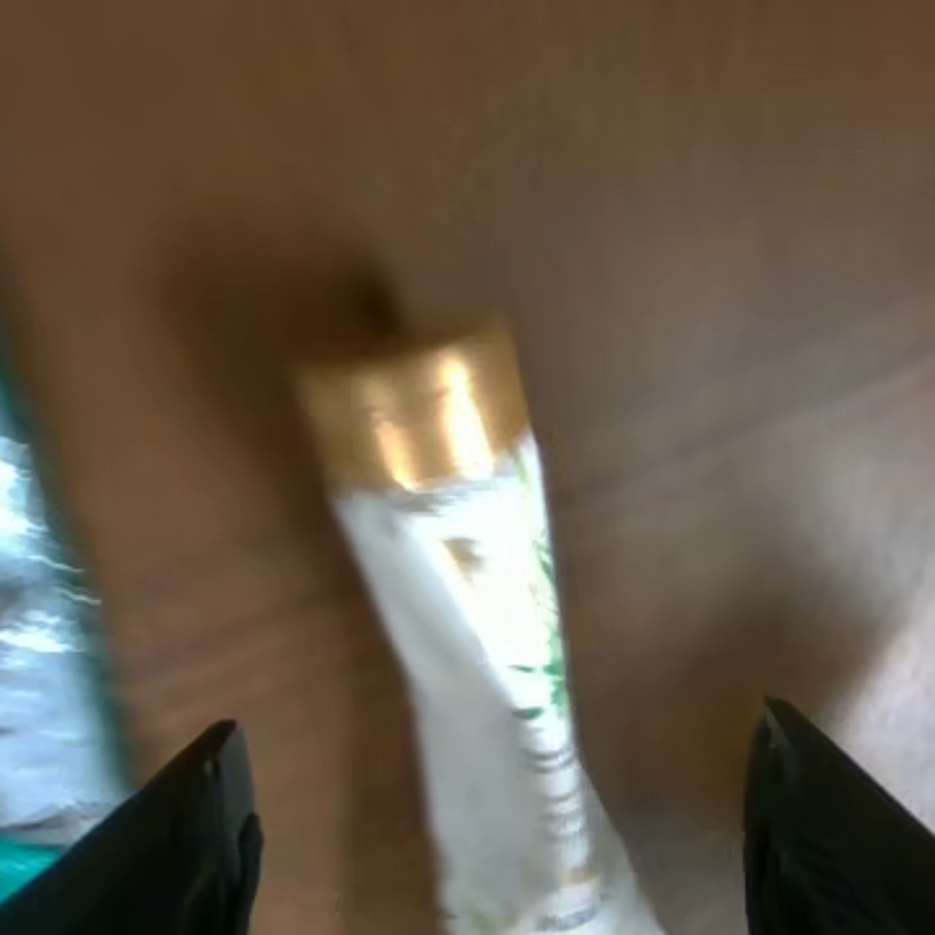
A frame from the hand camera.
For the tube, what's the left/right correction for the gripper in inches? Left 0.5 inches
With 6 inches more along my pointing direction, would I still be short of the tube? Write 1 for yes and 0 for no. 0
